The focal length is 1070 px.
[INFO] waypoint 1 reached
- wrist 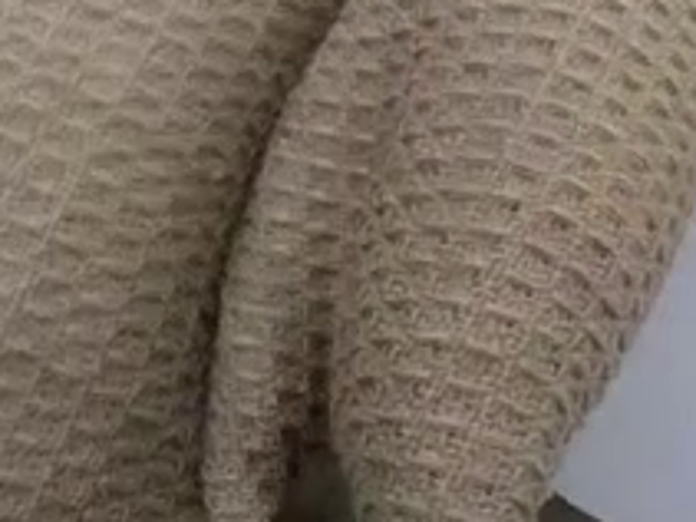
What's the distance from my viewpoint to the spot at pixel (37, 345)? 12.1 cm.
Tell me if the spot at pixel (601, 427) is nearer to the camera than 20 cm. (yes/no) Yes.
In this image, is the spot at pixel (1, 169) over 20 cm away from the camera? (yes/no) No.
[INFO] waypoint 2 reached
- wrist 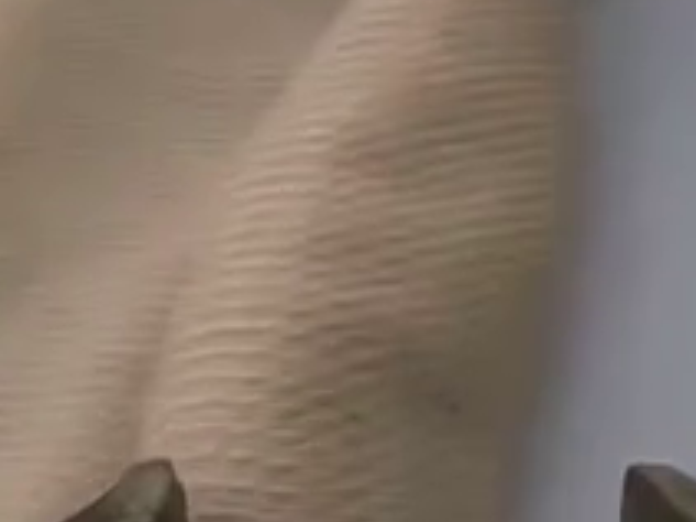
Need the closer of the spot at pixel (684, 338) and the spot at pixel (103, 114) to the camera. The spot at pixel (684, 338).
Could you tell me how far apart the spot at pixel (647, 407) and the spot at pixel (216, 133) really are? 11.3 cm.
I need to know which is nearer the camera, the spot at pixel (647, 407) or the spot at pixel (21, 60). The spot at pixel (647, 407).
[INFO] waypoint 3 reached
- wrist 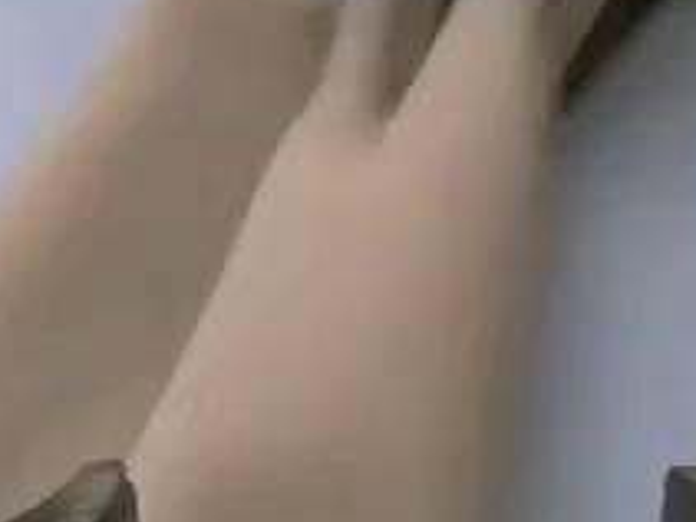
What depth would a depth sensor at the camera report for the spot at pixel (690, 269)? 23.9 cm.
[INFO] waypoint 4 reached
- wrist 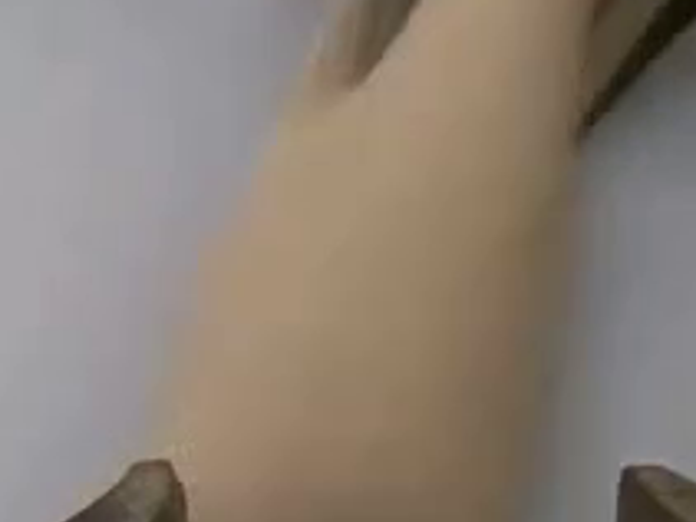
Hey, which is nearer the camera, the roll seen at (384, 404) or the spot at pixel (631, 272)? The roll seen at (384, 404).
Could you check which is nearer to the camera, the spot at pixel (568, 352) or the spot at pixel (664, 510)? The spot at pixel (664, 510).
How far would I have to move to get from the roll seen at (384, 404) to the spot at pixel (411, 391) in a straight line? 0.5 cm.
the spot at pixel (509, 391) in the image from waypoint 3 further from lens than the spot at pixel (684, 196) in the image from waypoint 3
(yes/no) No.
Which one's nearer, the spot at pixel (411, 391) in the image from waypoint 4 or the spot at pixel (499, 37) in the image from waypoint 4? The spot at pixel (411, 391) in the image from waypoint 4.
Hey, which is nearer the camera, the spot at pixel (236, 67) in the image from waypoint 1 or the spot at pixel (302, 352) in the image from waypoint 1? The spot at pixel (302, 352) in the image from waypoint 1.
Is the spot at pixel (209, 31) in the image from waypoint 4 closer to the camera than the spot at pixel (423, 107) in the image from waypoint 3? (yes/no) No.
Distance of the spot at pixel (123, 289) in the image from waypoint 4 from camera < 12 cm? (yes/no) No.
